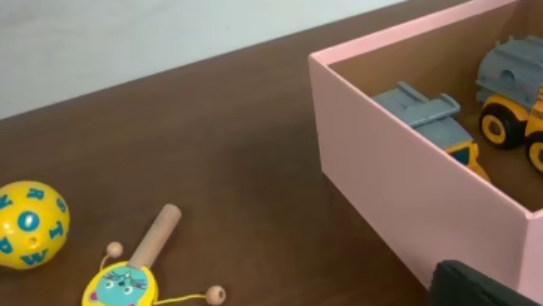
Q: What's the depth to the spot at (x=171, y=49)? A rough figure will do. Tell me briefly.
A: Approximately 24 inches.
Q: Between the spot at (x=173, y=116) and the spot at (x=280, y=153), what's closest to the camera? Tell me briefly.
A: The spot at (x=280, y=153), it seems.
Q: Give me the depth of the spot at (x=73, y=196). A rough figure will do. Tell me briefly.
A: 16 inches from the camera.
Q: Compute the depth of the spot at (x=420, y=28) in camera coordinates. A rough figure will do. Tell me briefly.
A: 14 inches.
